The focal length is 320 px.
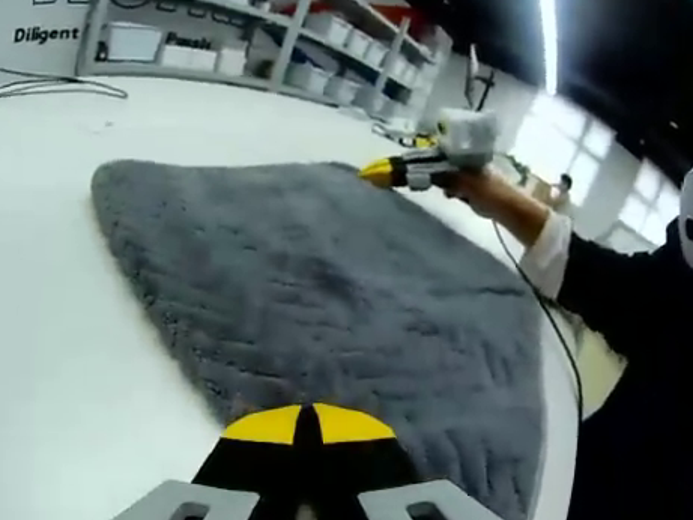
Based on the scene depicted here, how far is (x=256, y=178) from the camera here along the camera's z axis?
0.928 feet

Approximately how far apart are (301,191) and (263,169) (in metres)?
0.060

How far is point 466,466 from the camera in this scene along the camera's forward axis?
115 mm

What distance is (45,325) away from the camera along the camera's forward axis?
92mm

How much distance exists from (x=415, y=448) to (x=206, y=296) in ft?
0.395

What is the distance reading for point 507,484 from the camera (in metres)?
0.111

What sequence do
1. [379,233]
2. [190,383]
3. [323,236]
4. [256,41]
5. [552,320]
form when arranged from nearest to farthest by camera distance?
1. [190,383]
2. [323,236]
3. [379,233]
4. [552,320]
5. [256,41]

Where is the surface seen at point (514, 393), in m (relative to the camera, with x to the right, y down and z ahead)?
(0.112, 0.084, 0.174)

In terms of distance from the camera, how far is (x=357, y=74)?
3.791m

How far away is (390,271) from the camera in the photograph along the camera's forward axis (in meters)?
0.235

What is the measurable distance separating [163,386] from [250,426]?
0.151 ft

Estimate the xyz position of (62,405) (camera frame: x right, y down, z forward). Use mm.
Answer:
(-103, 54, 73)

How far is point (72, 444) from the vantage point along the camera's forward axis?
2.56 inches

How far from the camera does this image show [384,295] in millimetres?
206

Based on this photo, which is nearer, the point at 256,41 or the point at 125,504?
the point at 125,504

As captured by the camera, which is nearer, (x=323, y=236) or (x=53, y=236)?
(x=53, y=236)

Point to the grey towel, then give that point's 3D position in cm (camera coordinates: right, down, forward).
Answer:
(314, 292), at (-1.8, 1.8, 17.9)

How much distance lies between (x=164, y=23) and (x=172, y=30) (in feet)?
0.348
